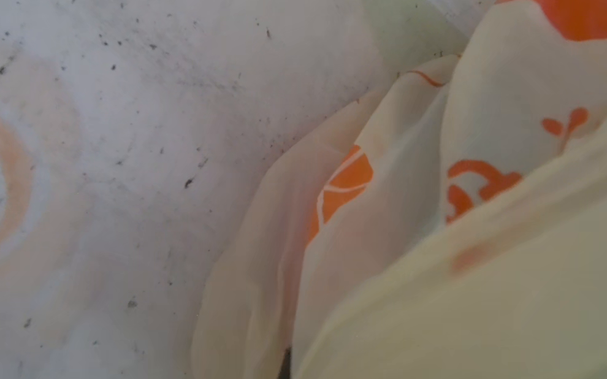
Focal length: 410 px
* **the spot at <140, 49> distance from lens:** 122 mm.
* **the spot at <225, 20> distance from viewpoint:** 134 mm.
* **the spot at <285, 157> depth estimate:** 145 mm.
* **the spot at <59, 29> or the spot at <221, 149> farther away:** The spot at <221, 149>.
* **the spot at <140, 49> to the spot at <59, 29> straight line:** 21 mm.
